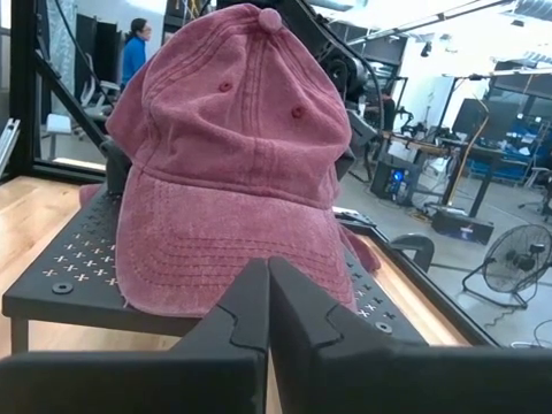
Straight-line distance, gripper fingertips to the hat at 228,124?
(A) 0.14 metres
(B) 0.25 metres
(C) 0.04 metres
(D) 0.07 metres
(A) 0.14 metres
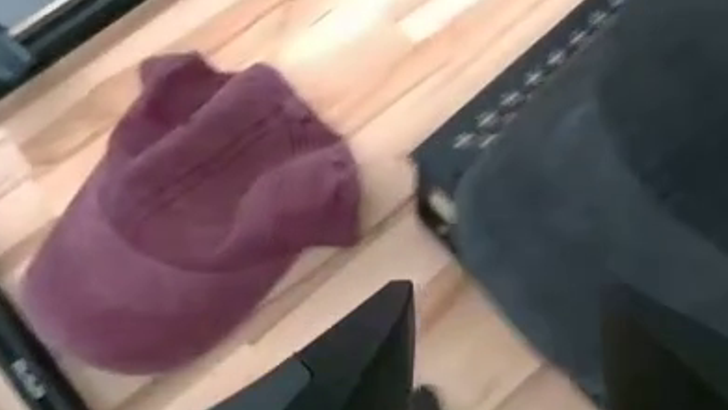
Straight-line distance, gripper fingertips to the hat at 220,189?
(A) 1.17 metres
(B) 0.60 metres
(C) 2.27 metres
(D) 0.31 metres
(D) 0.31 metres
